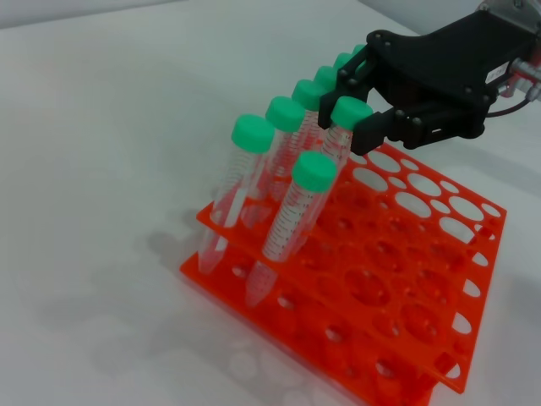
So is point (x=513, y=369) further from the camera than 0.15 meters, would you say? Yes
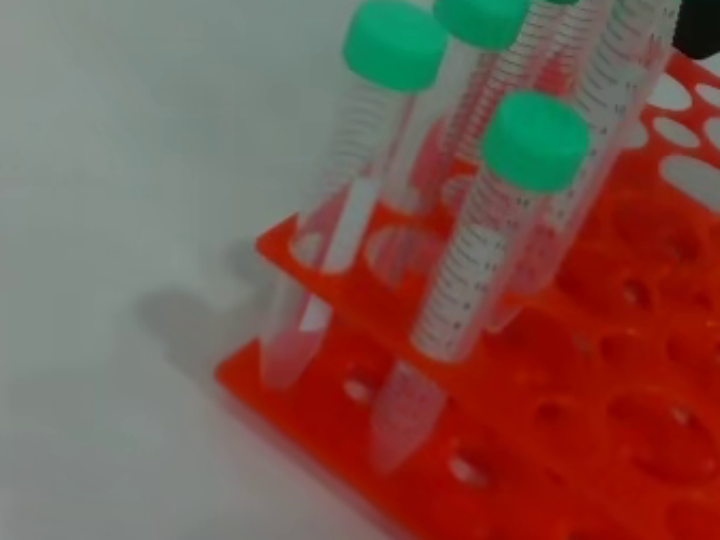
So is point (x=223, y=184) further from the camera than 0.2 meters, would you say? Yes
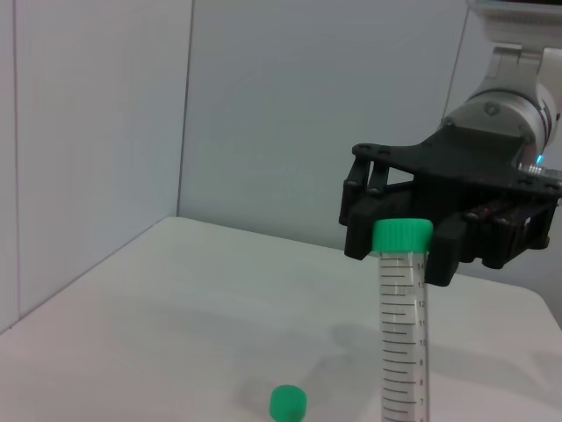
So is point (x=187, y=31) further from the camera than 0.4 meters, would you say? Yes
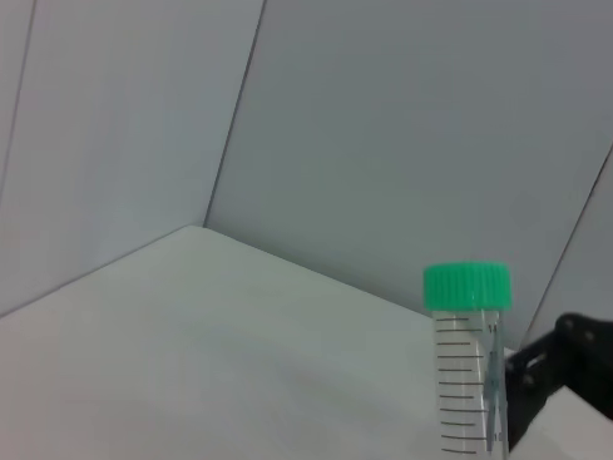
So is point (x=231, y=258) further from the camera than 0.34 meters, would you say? Yes
